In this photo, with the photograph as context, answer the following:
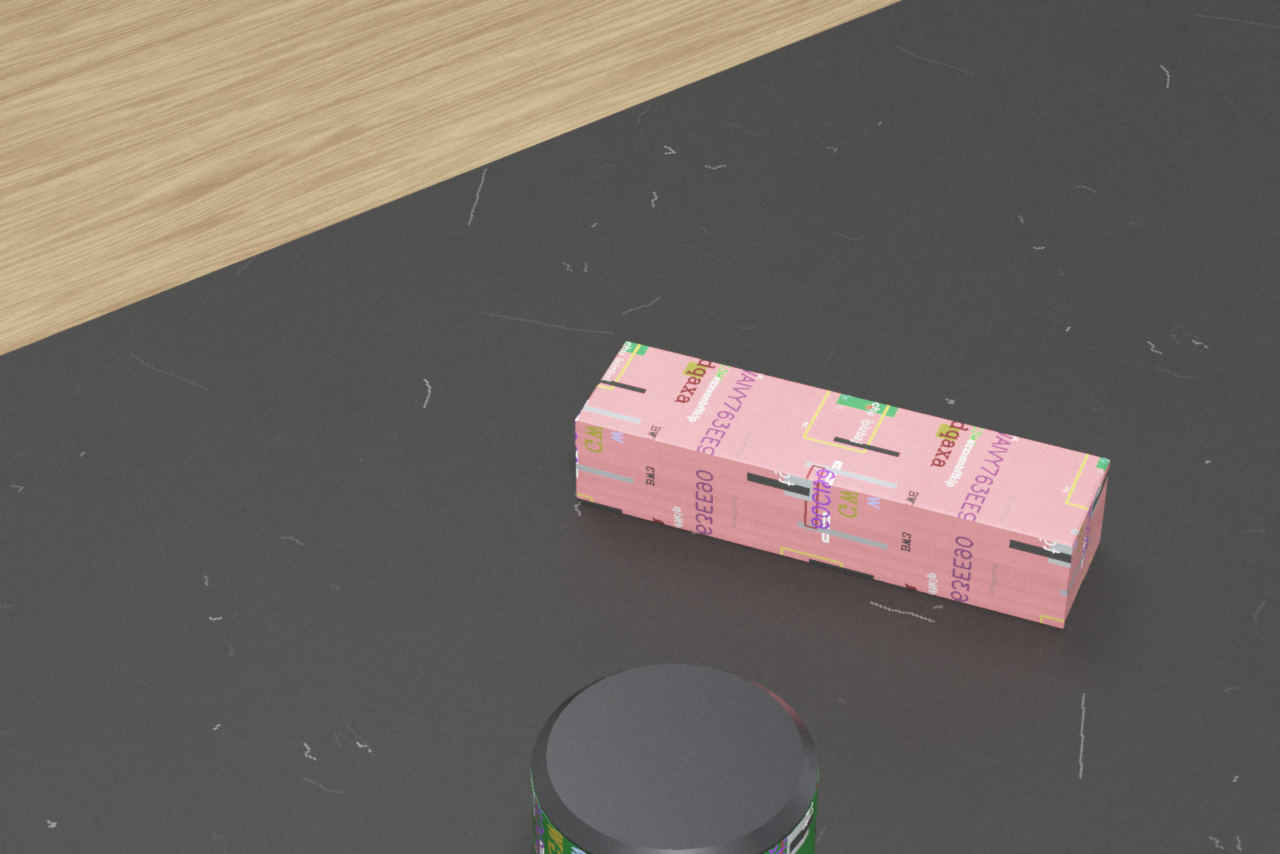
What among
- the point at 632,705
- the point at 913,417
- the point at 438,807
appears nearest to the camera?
the point at 632,705

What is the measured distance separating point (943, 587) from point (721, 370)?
0.105m

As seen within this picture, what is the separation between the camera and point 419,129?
2757 mm

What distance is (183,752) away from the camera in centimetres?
94.5

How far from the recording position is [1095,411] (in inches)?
42.08

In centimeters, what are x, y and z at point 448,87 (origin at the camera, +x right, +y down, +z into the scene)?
(-17.4, -30.8, 280.8)

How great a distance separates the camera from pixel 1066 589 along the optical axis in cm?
97.4

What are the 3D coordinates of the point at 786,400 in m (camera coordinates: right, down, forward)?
(0.048, -0.009, 1.016)

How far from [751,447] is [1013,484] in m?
0.085

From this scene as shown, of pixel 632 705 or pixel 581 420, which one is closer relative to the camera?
pixel 632 705

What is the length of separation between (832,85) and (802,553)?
0.280 m

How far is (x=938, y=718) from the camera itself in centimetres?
95.5

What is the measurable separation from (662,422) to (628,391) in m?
0.019

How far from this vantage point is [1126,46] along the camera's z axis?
1.245m

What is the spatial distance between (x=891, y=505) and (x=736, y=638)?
2.55 inches

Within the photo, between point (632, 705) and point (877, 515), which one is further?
point (877, 515)

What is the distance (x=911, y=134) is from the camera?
1.198 metres

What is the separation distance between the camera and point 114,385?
1081 millimetres

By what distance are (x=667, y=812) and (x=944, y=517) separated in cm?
22.8

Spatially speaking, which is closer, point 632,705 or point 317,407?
point 632,705

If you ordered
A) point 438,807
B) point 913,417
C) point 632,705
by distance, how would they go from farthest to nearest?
point 913,417 > point 438,807 > point 632,705

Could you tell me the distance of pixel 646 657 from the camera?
3.204ft

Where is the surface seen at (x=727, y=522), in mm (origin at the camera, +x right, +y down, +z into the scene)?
(29, 31, 1012)
